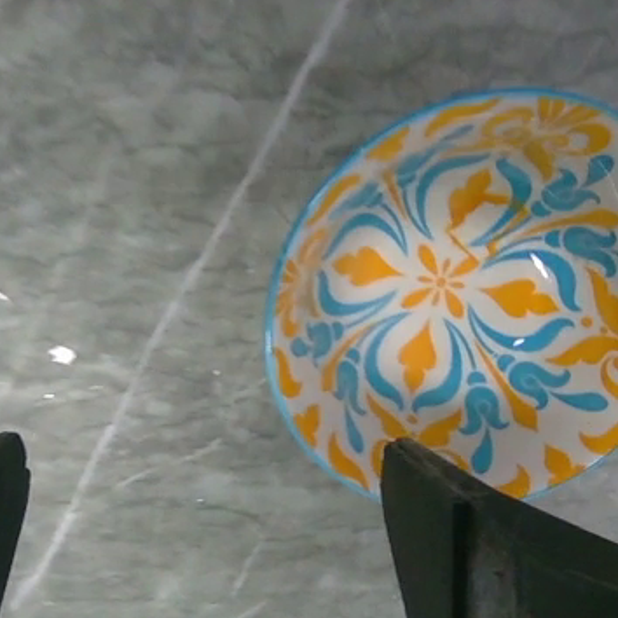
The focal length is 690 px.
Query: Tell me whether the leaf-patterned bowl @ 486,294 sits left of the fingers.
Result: no
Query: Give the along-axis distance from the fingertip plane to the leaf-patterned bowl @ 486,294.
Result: 0.077 meters
